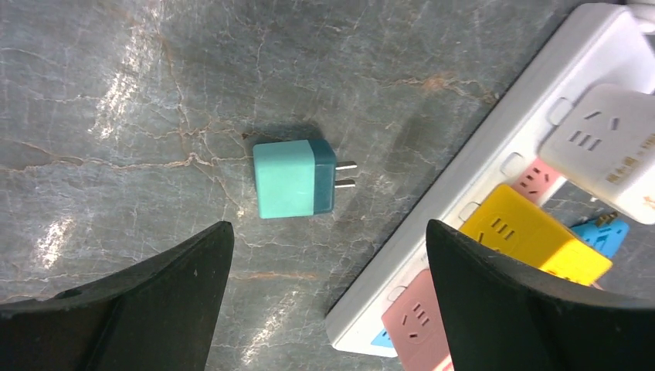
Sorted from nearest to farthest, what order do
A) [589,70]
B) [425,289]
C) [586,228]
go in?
[589,70]
[425,289]
[586,228]

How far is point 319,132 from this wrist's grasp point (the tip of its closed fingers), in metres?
0.075

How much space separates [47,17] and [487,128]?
0.242 meters

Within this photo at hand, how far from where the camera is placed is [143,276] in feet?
0.285

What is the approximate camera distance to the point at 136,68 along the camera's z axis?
6.27 inches

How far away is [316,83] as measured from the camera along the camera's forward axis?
188 mm

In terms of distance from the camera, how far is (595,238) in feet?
1.076

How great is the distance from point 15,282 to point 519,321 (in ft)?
0.866

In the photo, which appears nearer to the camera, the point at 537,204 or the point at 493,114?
the point at 493,114

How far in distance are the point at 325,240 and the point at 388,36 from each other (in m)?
0.144

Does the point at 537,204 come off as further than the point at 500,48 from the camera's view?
Yes

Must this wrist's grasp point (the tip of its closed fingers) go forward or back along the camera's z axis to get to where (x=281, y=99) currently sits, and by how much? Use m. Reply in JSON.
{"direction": "forward", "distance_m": 0.037}

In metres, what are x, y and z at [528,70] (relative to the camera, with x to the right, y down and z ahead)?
(0.127, -0.075, 0.214)

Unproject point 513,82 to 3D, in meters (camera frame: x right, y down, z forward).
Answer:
(0.122, -0.070, 0.224)

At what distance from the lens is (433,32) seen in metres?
0.191

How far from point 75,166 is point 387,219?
0.652 feet

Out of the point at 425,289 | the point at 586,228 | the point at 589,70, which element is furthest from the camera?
the point at 586,228

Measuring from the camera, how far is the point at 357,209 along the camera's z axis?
243 mm

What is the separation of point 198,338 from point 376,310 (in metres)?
0.176

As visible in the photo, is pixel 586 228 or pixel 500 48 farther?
pixel 586 228

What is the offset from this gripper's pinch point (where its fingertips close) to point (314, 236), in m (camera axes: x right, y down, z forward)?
(-0.011, 0.018, 0.095)

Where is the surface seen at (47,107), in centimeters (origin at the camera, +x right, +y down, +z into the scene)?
(-13.6, -3.8, 15.7)

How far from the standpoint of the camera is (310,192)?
19.1 cm

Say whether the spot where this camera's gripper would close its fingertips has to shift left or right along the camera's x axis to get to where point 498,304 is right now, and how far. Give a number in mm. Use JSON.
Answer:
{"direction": "right", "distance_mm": 44}

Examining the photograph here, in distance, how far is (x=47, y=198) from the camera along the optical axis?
0.585ft

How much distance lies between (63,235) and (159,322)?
153 mm

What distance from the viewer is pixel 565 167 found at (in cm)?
20.2
